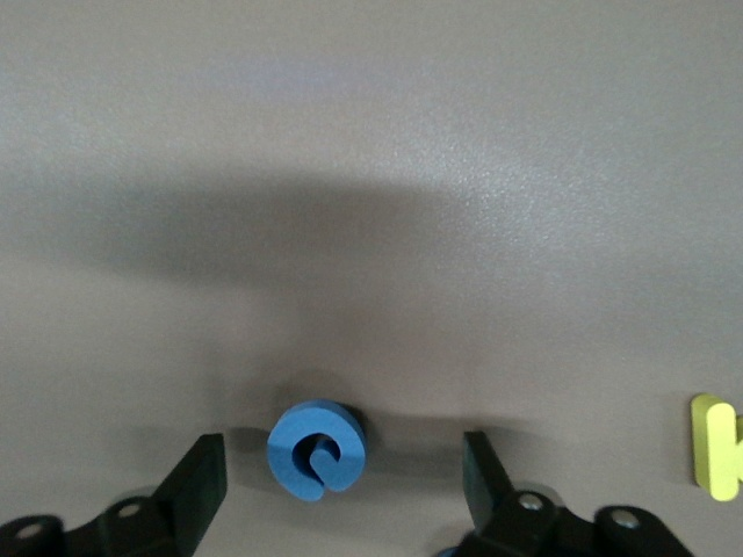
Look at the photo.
If the picture were rotated 90 degrees clockwise, would the yellow letter near 716,446 appear below or above the blue curled letter near 316,448?
a: below
b: above
a
Sliding the yellow letter near 716,446 straight sideways out of the frame, which way is the longer trip, right or left?
a: right
b: left
b
